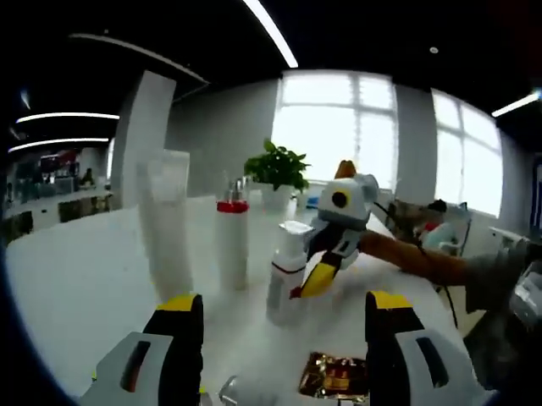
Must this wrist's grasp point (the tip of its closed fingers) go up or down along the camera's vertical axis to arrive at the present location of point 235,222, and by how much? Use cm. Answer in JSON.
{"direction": "up", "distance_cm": 3.8}

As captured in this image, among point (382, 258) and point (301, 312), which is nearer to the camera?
point (301, 312)

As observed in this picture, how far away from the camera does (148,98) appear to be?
5.286ft

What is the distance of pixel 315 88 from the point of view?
2031 mm

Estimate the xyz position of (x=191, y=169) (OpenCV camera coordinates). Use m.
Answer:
(-1.523, -0.762, 2.782)

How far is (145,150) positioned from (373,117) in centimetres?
312.5

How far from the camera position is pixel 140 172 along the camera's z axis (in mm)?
102

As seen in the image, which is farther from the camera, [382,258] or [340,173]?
[340,173]

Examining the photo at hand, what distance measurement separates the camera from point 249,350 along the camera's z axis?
13.8cm

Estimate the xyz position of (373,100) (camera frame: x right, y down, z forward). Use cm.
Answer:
(125.0, -152.3, 181.8)

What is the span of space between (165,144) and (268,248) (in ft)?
12.376

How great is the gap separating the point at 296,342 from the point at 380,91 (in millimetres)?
2765

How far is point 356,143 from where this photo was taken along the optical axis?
6.631ft

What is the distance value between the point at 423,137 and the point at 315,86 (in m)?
1.645

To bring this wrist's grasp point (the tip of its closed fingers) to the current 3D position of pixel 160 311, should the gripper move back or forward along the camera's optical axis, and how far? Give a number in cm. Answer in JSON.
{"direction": "back", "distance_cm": 5.8}

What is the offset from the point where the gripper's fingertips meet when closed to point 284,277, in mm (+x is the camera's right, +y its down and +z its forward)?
(7, 10, 39)

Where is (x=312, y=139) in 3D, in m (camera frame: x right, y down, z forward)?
(0.422, -0.965, 2.192)

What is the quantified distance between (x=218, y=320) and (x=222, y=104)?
307.3 centimetres

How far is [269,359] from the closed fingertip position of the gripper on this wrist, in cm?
8.9

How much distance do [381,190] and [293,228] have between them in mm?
2265

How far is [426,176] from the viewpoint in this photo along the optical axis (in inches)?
67.52

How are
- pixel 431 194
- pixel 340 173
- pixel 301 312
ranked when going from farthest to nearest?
1. pixel 431 194
2. pixel 340 173
3. pixel 301 312

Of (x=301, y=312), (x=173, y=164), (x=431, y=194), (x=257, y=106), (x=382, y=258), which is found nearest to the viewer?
(x=173, y=164)

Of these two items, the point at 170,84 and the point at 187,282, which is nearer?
the point at 187,282

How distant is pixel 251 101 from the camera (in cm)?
227.0

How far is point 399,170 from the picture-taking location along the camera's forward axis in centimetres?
185.2

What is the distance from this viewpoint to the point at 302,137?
2223 mm
